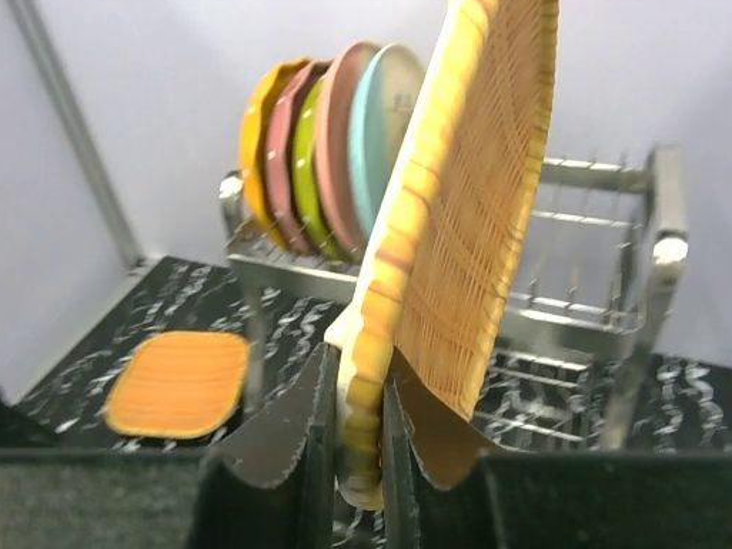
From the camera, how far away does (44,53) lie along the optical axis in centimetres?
88.1

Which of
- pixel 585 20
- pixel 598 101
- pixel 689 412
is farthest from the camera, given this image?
pixel 689 412

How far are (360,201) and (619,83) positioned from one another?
38.2 centimetres

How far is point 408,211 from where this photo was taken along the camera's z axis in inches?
4.52

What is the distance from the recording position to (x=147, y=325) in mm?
985

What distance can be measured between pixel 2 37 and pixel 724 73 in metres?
0.96

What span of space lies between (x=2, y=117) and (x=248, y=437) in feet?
3.21

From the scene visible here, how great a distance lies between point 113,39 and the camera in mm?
840

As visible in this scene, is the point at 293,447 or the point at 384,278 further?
the point at 384,278

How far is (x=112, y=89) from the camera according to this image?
0.90m

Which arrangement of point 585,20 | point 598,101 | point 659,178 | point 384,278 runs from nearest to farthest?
point 384,278 → point 659,178 → point 585,20 → point 598,101

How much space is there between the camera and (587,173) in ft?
1.95

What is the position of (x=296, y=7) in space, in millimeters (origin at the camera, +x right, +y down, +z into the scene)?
(-89, -339, 711)

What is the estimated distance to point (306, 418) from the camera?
3.60 inches

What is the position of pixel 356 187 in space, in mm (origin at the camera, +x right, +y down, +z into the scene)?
(-8, -68, 442)

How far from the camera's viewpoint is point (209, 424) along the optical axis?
2.590 ft

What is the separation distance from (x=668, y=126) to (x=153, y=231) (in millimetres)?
912

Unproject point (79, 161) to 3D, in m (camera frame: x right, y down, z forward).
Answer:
(-0.518, -0.204, 1.003)

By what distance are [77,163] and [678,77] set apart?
3.105ft

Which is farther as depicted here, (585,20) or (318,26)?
(318,26)

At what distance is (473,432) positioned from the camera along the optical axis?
87mm

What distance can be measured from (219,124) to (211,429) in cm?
46.3

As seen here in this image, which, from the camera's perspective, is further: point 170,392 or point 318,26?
point 170,392
